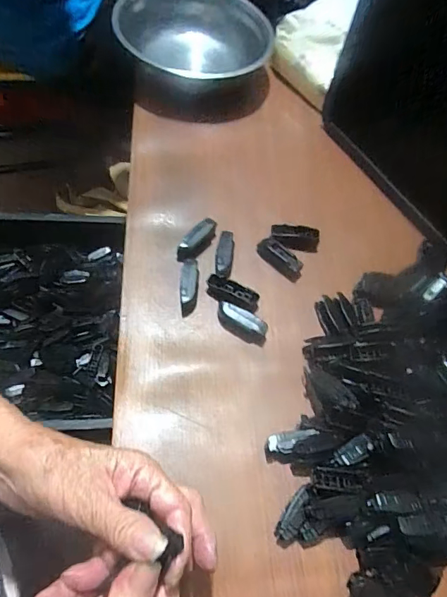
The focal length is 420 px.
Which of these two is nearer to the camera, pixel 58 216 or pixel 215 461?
pixel 215 461

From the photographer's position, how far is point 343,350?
15.51 inches

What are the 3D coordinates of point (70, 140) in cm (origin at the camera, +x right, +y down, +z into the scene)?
(-35.4, -36.2, 103.2)

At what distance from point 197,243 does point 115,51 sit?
653 millimetres

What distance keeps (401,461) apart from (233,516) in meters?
0.148

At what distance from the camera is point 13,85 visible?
3.063ft

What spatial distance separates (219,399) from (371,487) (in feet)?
0.498

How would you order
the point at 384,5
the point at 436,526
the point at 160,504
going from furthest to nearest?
the point at 384,5, the point at 436,526, the point at 160,504

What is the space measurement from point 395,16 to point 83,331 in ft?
2.185

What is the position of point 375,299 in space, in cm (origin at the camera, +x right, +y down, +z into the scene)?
(16.5, 0.3, 45.2)

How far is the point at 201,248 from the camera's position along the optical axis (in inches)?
18.53

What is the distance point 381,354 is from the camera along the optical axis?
39.0cm

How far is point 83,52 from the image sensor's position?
0.922m

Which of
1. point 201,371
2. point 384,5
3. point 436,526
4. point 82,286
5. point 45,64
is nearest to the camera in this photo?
point 436,526

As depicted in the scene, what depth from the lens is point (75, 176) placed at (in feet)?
3.592

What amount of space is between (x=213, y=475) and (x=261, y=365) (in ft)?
0.382

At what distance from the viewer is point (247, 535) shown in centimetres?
32.7

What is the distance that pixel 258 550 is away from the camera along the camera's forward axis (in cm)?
32.2

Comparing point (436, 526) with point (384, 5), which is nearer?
point (436, 526)

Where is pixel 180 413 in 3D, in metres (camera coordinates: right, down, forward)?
(-0.039, 0.106, 0.376)

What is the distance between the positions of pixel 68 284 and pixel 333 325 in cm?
61.6

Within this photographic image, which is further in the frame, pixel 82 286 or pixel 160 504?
pixel 82 286

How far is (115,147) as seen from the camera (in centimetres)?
105.6
